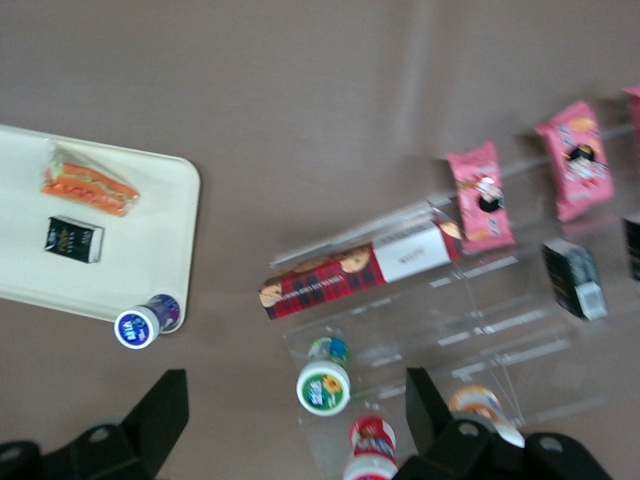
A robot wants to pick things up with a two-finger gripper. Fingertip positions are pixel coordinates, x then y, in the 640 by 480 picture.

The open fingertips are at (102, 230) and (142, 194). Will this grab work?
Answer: No

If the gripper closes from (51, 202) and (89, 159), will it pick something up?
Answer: Yes

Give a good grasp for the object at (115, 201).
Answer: [[59, 201], [85, 163]]

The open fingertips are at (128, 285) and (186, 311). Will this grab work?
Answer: No

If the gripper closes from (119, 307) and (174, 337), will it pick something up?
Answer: Yes

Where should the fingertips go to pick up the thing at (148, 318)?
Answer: [[131, 299], [161, 343]]

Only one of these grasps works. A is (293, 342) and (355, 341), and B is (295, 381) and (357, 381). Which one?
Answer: B

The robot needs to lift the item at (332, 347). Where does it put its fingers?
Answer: [[292, 369], [360, 385]]

